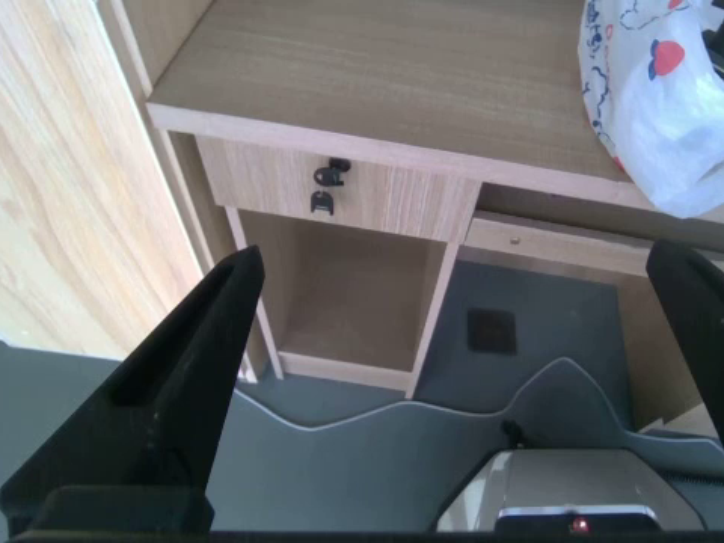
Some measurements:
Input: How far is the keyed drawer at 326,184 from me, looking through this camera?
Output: Its depth is about 497 mm.
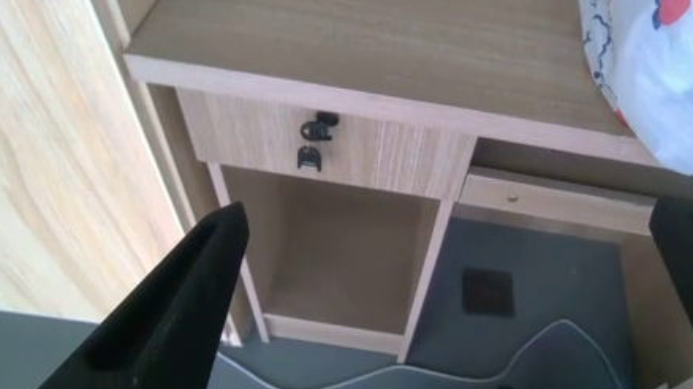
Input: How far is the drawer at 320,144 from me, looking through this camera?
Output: Its depth is about 532 mm.
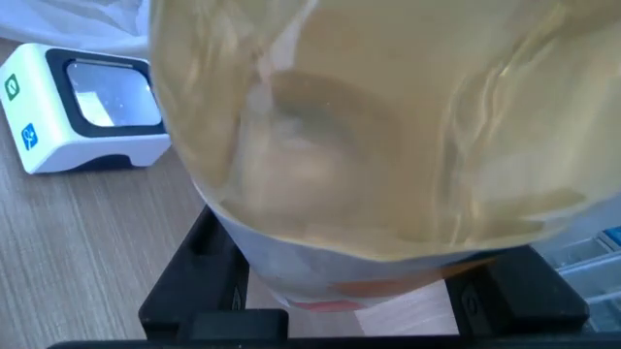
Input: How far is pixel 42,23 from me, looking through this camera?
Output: Its depth is about 278 mm.
